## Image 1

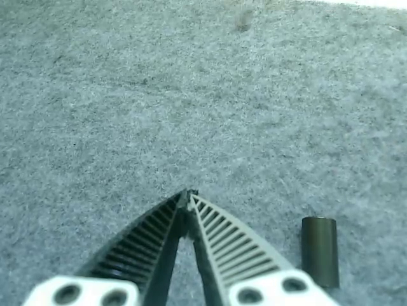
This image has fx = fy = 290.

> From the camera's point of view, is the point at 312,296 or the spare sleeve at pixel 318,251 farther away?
spare sleeve at pixel 318,251
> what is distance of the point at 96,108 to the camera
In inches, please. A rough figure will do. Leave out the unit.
9
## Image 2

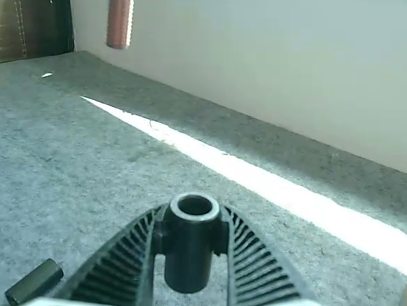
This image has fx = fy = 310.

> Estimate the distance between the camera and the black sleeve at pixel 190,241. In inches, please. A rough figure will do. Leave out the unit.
4
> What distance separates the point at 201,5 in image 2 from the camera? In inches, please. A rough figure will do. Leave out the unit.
20
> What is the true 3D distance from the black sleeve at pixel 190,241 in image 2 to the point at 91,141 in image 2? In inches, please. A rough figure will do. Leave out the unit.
13
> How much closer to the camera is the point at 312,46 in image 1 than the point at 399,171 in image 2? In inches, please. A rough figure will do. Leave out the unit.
8
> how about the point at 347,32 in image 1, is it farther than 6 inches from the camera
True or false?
true
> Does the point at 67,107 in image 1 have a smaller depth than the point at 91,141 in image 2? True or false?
true
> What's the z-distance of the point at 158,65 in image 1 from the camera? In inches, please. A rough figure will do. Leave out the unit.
9
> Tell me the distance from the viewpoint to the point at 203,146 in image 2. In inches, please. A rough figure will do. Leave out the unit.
17
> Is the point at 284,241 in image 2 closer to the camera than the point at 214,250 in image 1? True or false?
false
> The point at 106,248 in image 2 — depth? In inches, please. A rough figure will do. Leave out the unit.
4
